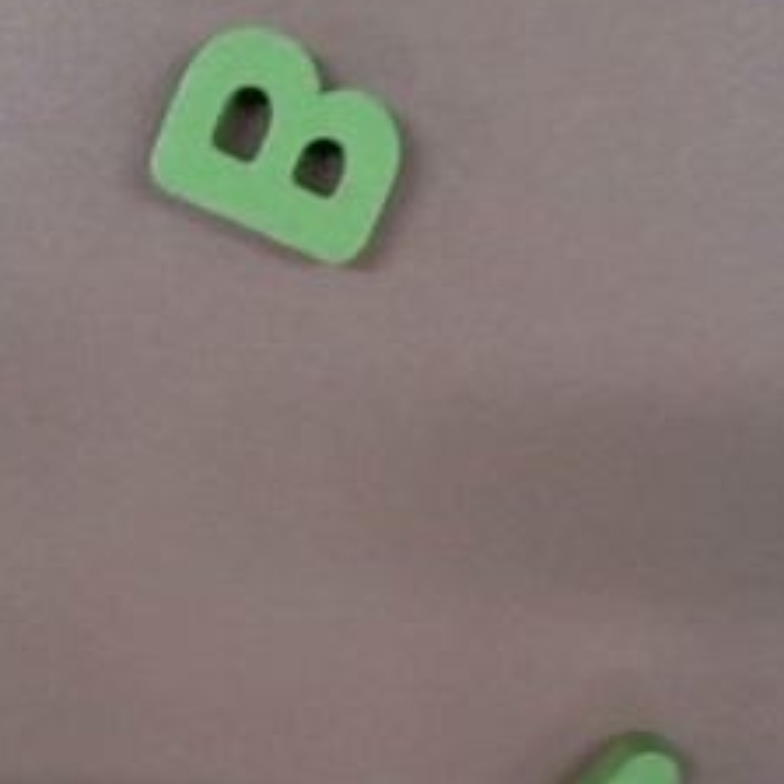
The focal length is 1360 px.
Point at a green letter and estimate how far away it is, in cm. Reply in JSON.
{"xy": [313, 187], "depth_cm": 18.8}
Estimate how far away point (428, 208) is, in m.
0.190
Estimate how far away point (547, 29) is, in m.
0.184
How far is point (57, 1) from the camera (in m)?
0.187
